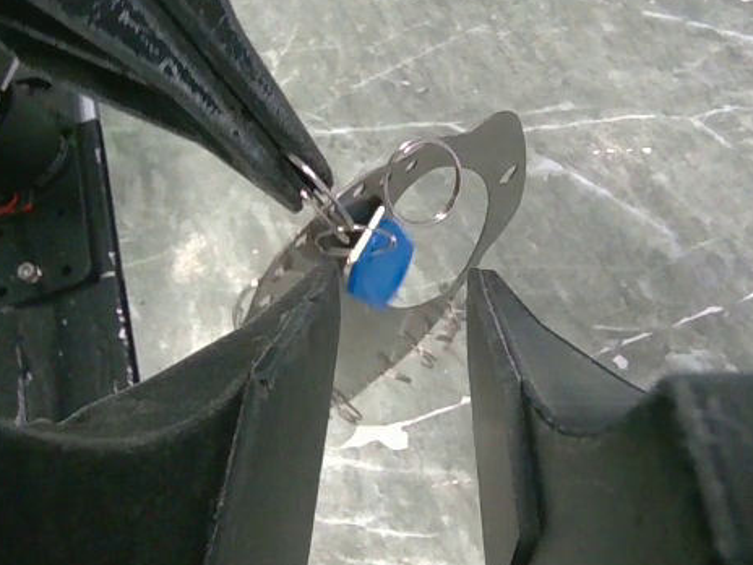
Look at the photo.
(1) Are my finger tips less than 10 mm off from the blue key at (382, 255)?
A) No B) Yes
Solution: A
